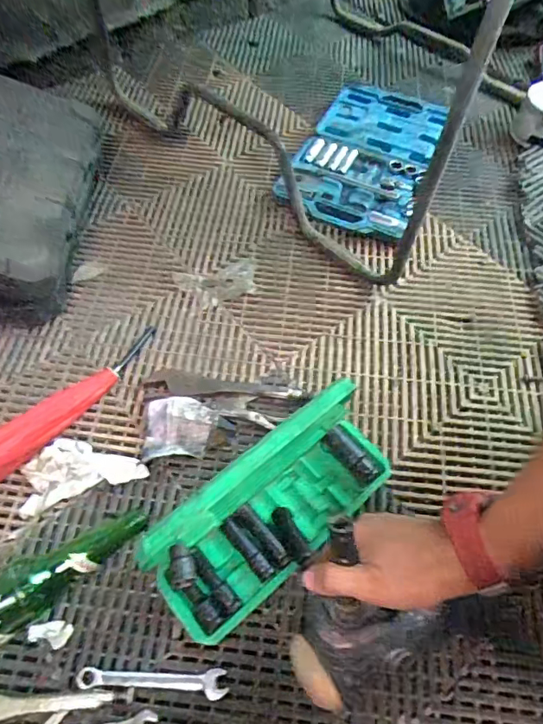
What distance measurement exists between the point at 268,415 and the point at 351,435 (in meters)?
0.111

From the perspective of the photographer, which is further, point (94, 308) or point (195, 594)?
point (94, 308)

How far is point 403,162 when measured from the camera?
877mm

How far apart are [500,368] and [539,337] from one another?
84 millimetres

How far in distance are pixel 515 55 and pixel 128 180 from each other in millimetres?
903

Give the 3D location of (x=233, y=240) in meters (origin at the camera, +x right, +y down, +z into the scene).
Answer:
(-0.061, -0.198, 0.801)

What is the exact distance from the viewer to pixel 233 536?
546mm

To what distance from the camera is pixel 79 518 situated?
57.8 centimetres

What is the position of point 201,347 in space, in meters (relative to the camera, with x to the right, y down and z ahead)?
(-0.099, -0.020, 0.701)

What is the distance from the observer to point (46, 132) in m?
0.718

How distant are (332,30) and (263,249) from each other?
2.207 ft

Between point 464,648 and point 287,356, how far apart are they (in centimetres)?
40.4

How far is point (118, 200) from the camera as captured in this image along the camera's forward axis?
2.799 feet

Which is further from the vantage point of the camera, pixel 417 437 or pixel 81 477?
pixel 417 437

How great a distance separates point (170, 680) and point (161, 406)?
0.293 meters

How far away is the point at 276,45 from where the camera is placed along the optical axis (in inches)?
44.01

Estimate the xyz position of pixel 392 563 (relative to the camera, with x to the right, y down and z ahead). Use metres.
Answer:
(0.097, 0.161, 0.391)

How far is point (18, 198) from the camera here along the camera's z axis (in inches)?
25.83

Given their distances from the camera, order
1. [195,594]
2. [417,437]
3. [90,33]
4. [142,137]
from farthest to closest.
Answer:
[90,33]
[142,137]
[417,437]
[195,594]

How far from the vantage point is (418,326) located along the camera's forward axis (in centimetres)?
73.2

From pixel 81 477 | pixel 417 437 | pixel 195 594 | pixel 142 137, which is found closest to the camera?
pixel 195 594

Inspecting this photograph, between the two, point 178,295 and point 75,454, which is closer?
point 75,454

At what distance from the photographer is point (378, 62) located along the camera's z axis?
3.661 ft
